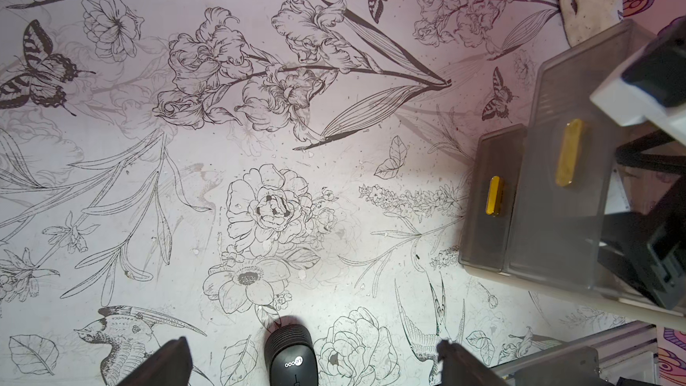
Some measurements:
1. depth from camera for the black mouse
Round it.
Roughly 12 in from the viewpoint.
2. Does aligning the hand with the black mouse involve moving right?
No.
